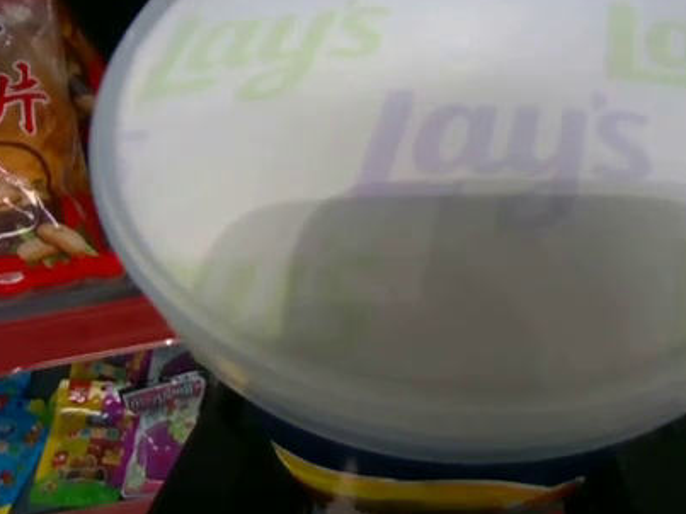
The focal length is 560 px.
Distance, the surface at (16,152) to the surface at (17,254)? I need it in cm. Just the number. 6.6
Can you tell if the surface at (21,244) is closer to the camera than the surface at (142,378)? Reply YES or NO. YES
Is the surface at (16,152) at less than 90 cm from the camera? Reply YES or NO. YES
Estimate how far from the lens the surface at (97,50) is. I need it in cm. Just the number. 50.5
